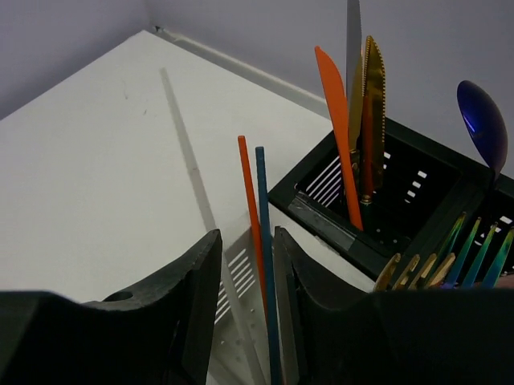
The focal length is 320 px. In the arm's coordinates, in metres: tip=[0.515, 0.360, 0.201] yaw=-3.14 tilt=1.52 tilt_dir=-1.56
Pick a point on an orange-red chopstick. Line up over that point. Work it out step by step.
Orange-red chopstick: pixel (255, 245)
Spot straight below the gripper: (267, 322)
Offset right in the image ≈ 0.000 m
Offset up in the image ≈ 0.018 m
Image right, in the arm's axes = (cos(yaw), sin(yaw)) = (cos(-3.14), sin(-3.14)) = (-1.000, -0.002)
Image up, in the arm's axes = (-sin(yaw), cos(yaw)) = (0.002, -1.000)
Move = offset right × image right + offset up × image up = 0.000 × (-1.000, -0.002) + 0.018 × (0.002, -1.000) = (0.000, -0.018) m
Goal = tip + move = (0.515, 0.360) + (0.000, -0.018) = (0.515, 0.342) m
Distance to move = √(0.000² + (-0.018)²) = 0.018 m
Already lined up (within 0.02 m)? 0.018 < 0.02, so yes
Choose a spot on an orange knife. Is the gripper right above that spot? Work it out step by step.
Orange knife: pixel (329, 72)
Spot straight below the gripper: (267, 322)
Offset right in the image ≈ 0.051 m
Offset up in the image ≈ 0.108 m
Image right, in the arm's axes = (cos(yaw), sin(yaw)) = (cos(-3.14), sin(-3.14)) = (-1.000, -0.002)
Image up, in the arm's axes = (-sin(yaw), cos(yaw)) = (0.002, -1.000)
Move = offset right × image right + offset up × image up = 0.051 × (-1.000, -0.002) + 0.108 × (0.002, -1.000) = (-0.051, -0.108) m
Goal = tip + move = (0.515, 0.360) + (-0.051, -0.108) = (0.464, 0.252) m
Distance to move = √((-0.051)² + (-0.108)²) = 0.119 m
Lined up (within 0.02 m)? 0.119 ≥ 0.02, so no
